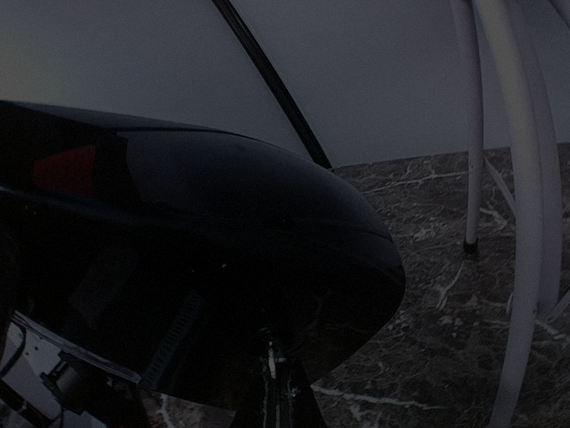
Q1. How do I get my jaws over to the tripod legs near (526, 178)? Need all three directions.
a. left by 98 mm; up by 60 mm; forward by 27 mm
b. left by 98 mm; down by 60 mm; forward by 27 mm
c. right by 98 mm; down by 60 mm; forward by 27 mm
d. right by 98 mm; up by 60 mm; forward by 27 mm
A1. d

